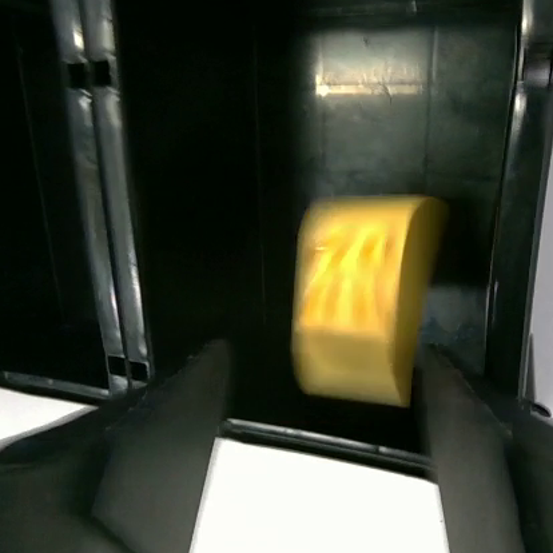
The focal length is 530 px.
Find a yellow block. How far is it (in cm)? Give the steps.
Position in the image: (367, 249)
Opposite edges: (349, 399), (376, 198)
Span in the image = √((376 − 349)² + (399 − 198)²) = 203 px
Physical span ≈ 7.2 cm
Distance = focal length × physical span / span in the image = 530 × 7.2 / 203 = 18.8 cm
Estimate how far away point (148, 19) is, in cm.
14.4
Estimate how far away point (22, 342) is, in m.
0.254
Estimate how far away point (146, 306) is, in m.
0.159
